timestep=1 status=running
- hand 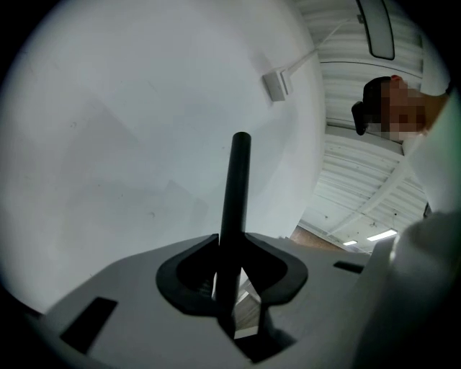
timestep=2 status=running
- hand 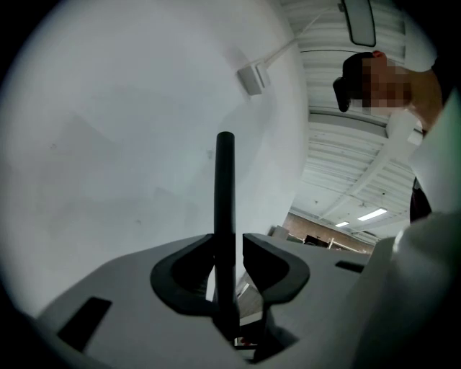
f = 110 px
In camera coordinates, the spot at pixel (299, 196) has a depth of 415.8 centimeters.
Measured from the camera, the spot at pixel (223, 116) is 23.4 centimeters away.
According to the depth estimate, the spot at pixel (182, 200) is 21.7 centimeters from the camera.
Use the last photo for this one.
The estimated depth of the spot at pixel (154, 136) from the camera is 14.6 centimeters.
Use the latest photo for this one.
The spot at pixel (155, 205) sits 17.3 centimeters from the camera.
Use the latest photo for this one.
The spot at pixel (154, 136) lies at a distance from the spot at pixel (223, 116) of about 15.9 centimeters.
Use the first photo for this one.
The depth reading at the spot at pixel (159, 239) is 18.1 centimeters.
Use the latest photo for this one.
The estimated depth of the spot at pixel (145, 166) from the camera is 14.8 centimeters.
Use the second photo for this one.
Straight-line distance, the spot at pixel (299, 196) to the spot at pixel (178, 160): 498.7 centimeters.
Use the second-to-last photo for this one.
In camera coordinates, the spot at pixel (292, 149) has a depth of 48.0 centimeters.
